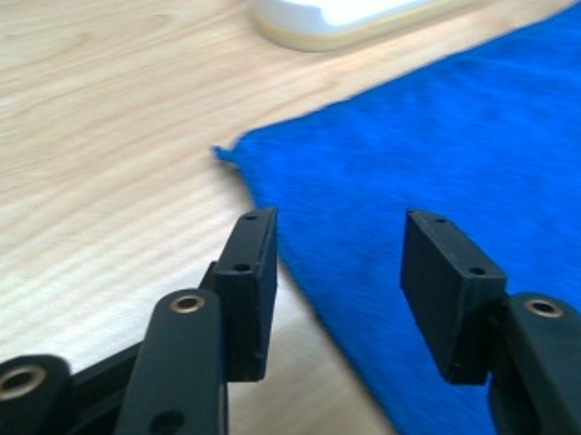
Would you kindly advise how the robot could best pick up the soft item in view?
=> It could gently pinch the fabric near its corner and lift slowly, taking care not to press the jaws hard into the surface beneath.
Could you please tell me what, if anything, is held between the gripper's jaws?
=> The gripper's jaws are open and do not appear to be holding anything.
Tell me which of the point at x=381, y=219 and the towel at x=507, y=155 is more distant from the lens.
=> Measured from the camera, the farther of the point at x=381, y=219 and the towel at x=507, y=155 is the towel at x=507, y=155.
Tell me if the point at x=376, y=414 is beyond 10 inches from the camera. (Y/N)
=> N
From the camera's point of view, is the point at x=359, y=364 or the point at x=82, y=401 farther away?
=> In terms of distance to the camera, between the point at x=82, y=401 and the point at x=359, y=364 the larger belongs to the point at x=359, y=364.
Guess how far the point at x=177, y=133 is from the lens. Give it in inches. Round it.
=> Measured from the camera, the point at x=177, y=133 is 7 inches away.
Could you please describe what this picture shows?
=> The picture shows an open black two-jaw gripper above a bright blue cloth on a light wood-grain surface, with part of a smooth white object with a yellowish lower edge at the top.
